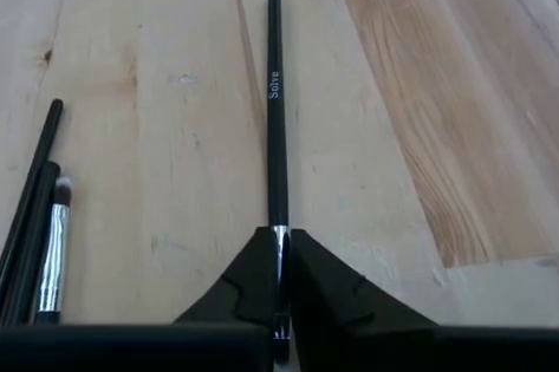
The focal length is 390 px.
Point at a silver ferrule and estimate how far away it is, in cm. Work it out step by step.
Pixel: (51, 286)
Edge pixels: (49, 310), (58, 205)
Apparent span = sqrt((58 - 49)^2 + (310 - 205)^2) = 105 px
True span: about 2.5 cm
Depth = focal length * true span / apparent span = 390 * 2.5 / 105 = 9.3 cm
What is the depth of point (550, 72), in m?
0.122
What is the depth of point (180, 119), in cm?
10.8
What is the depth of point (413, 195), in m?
0.103
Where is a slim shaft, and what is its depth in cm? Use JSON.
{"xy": [277, 131], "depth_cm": 10.7}
